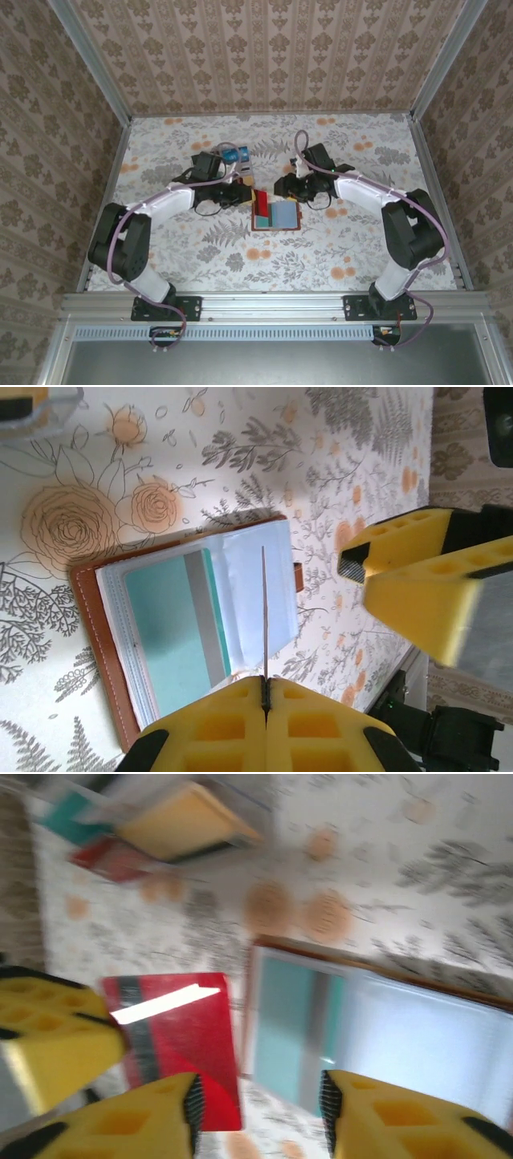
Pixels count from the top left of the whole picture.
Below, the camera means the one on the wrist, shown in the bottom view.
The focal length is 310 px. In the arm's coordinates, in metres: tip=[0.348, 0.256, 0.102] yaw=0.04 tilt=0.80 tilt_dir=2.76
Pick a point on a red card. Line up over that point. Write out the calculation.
Red card: at (183, 1045)
Spot straight below the gripper: (373, 1021)
Gap right in the image ≈ -0.050 m
Gap up in the image ≈ -0.003 m
Image right, in the arm's axes = (cos(yaw), sin(yaw)) = (cos(0.04), sin(0.04)) = (0.999, 0.040)
Image up, in the arm's axes = (-sin(yaw), cos(yaw)) = (-0.040, 0.999)
Move = gap right × image right + gap up × image up = -0.050 × (0.999, 0.040) + (-0.003) × (-0.040, 0.999) = (-0.050, -0.005) m
Target = tip + move = (0.348, 0.256) + (-0.050, -0.005) = (0.298, 0.251) m
Distance to move = √((-0.050)² + (-0.005)²) = 0.050 m
Lined up before moving (within 0.02 m)? 0.050 ≥ 0.02, so no
